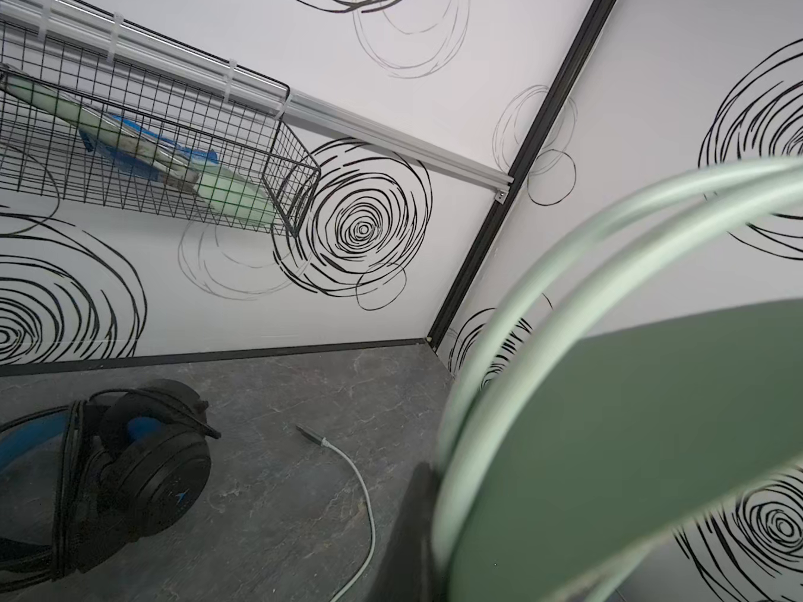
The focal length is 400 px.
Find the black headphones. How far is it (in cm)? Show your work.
Position in the image: (136, 449)
Edge pixels: (38, 411), (90, 568)
Apparent span = √((90 − 38)² + (568 − 411)²) = 165 px
Real span ≈ 17.1 cm
Depth = focal length × real span ÷ apparent span = 400 × 17.1 ÷ 165 = 41.5 cm
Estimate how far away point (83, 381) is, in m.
0.529
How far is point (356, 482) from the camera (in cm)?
58.4
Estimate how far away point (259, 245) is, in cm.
66.1
